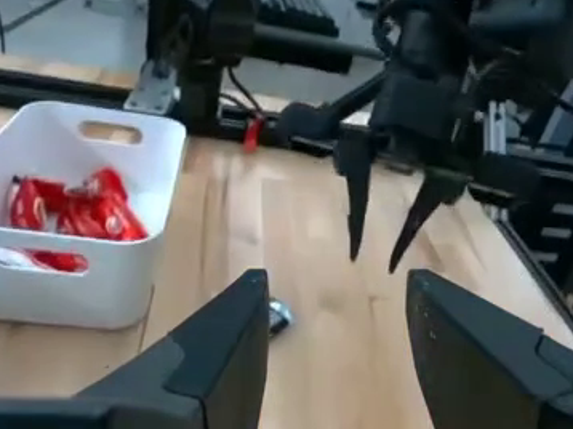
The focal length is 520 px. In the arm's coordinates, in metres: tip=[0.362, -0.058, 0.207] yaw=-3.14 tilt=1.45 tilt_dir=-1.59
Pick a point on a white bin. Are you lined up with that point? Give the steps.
White bin: at (98, 298)
Going straight down, the gripper lands: below the image
Gap right in the image ≈ -0.104 m
Gap up in the image ≈ 0.178 m
Image right, in the arm's axes = (cos(yaw), sin(yaw)) = (cos(-3.14), sin(-3.14)) = (-1.000, -0.002)
Image up, in the arm's axes = (-sin(yaw), cos(yaw)) = (0.002, -1.000)
Move = gap right × image right + gap up × image up = -0.104 × (-1.000, -0.002) + 0.178 × (0.002, -1.000) = (0.104, -0.178) m
New position = tip + move = (0.362, -0.058) + (0.104, -0.178) = (0.466, -0.236) m
Distance to move = √(0.104² + (-0.178)²) = 0.206 m
Lined up (within 0.02 m)? 0.206 ≥ 0.02, so no
